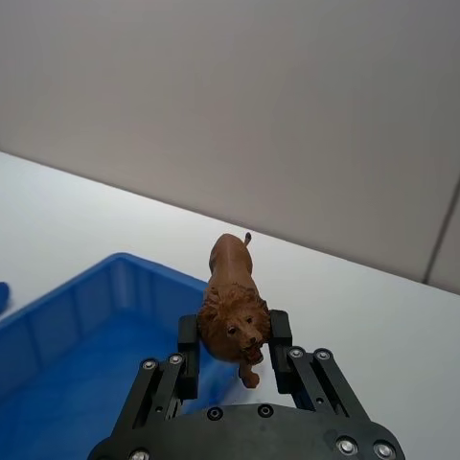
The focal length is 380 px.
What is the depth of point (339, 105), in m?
0.482
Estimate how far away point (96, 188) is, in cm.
73.4
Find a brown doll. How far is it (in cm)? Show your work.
Pixel: (234, 315)
Endpoints: (199, 313), (268, 308)
Apparent span = √((268 - 199)² + (313 - 308)²) = 69 px
True span ≈ 2.9 cm
Distance from the camera = focal length · true span / apparent span = 380 · 2.9 / 69 = 16.0 cm
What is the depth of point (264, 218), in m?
0.607
